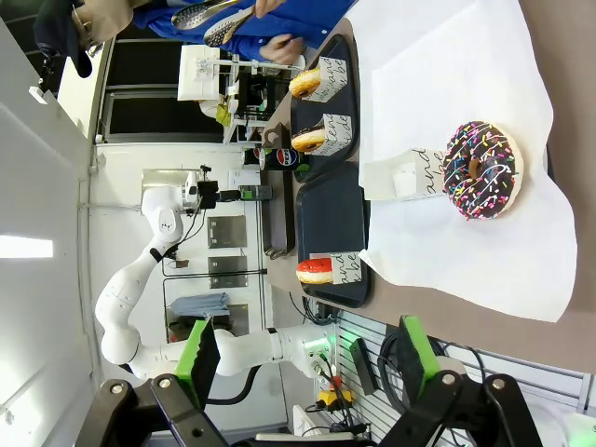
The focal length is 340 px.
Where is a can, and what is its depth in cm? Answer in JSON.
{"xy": [272, 158], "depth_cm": 76.1}
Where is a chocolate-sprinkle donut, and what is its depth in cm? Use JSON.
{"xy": [482, 162], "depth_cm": 26.5}
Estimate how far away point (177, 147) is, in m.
3.992
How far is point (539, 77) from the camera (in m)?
0.218
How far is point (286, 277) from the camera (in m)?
1.010
